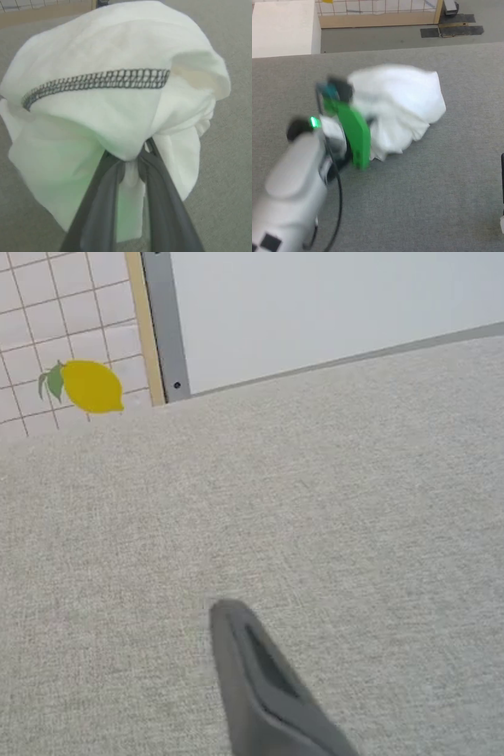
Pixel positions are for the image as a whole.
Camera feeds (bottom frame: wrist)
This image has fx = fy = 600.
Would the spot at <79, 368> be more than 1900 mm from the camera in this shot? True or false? false
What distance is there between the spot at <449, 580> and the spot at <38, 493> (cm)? Estimated: 18.8 cm.
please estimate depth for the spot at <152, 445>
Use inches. 13.2 in or so.
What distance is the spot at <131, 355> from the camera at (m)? It's roughly 0.853 m from the lens.
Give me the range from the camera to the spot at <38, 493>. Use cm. It's about 29.6 cm away.
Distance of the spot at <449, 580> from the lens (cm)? That's 23.7 cm.
